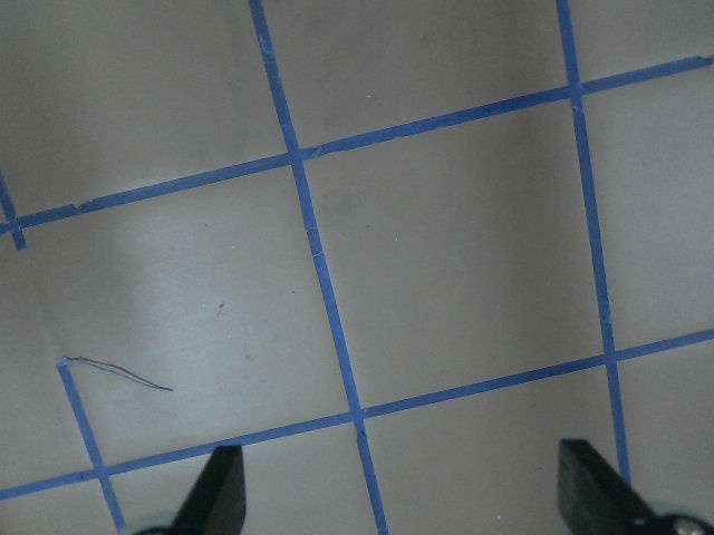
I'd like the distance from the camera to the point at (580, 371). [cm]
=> Around 48.0 centimeters.
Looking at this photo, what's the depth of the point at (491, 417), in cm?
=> The point at (491, 417) sits about 48.7 centimeters away.
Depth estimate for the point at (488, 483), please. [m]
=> Depth: 0.500 meters.
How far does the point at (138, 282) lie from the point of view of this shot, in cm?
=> The point at (138, 282) sits about 45.2 centimeters away.
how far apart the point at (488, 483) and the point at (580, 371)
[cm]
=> ~13.9 centimeters
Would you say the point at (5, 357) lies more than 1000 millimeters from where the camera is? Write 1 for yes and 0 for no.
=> 0
